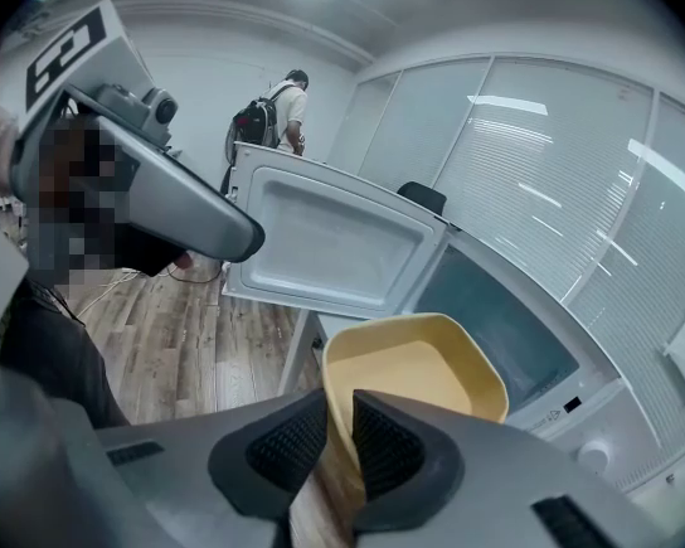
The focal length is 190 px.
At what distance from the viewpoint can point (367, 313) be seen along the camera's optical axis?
0.39 m

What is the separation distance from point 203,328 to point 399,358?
3.990 feet

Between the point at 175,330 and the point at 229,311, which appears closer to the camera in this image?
the point at 175,330

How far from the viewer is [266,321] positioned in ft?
3.88

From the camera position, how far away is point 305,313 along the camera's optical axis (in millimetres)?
489

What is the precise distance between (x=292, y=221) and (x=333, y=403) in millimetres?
240

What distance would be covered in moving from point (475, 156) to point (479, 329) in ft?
3.78

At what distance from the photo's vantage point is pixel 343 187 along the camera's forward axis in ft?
0.81

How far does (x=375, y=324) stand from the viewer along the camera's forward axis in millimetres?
135

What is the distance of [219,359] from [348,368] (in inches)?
41.08

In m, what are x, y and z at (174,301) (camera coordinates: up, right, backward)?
(-0.156, -1.107, -1.005)

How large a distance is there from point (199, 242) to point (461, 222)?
1.28 m

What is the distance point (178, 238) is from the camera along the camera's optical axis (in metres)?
0.07

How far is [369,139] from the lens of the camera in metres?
1.90

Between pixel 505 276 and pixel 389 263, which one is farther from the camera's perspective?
pixel 389 263

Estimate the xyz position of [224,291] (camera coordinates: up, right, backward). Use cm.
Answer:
(-2.7, -20.3, -29.8)

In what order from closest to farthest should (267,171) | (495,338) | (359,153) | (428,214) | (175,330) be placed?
(267,171) < (428,214) < (495,338) < (175,330) < (359,153)

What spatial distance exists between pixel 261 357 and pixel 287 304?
0.83m

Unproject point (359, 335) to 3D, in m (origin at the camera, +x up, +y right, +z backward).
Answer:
(-0.044, 0.012, -0.132)

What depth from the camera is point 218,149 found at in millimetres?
2001

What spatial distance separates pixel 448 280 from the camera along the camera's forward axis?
425 mm

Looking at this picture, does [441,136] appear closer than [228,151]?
Yes

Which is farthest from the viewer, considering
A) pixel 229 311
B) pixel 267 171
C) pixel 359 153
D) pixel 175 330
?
pixel 359 153
